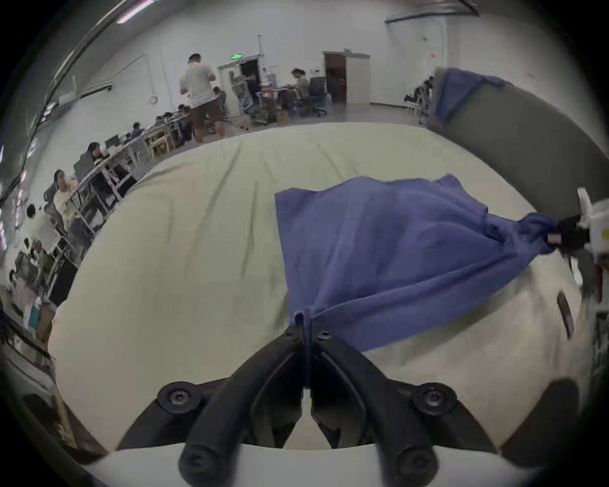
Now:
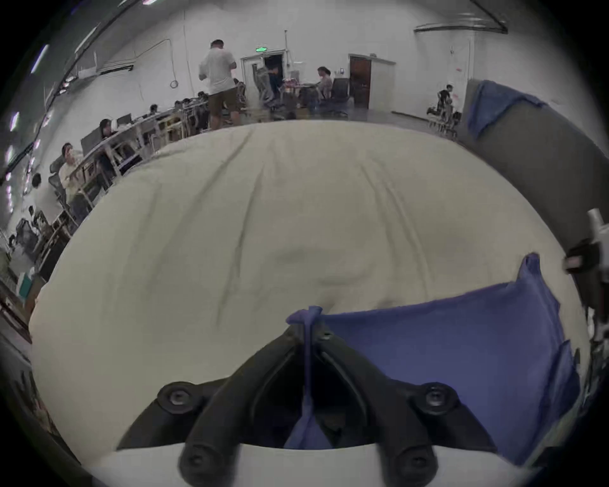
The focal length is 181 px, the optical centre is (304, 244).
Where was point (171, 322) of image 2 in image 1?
[207, 288]
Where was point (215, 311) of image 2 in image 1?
[241, 273]
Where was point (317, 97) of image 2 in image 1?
[296, 98]
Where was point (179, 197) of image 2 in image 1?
[192, 204]
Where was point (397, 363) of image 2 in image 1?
[363, 283]
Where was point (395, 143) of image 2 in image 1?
[366, 138]
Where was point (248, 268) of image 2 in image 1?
[260, 243]
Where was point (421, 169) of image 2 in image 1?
[387, 158]
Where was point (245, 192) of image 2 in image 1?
[248, 194]
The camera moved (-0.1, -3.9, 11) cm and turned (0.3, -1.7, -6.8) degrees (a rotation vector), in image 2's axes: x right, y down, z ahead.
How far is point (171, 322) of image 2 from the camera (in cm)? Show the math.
In image 1: (207, 288)
Lens distortion: too large to triangulate
Estimated depth ≈ 17.1 cm
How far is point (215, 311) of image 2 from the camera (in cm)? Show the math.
In image 1: (241, 273)
Lens distortion: too large to triangulate
Estimated depth ≈ 18.5 cm
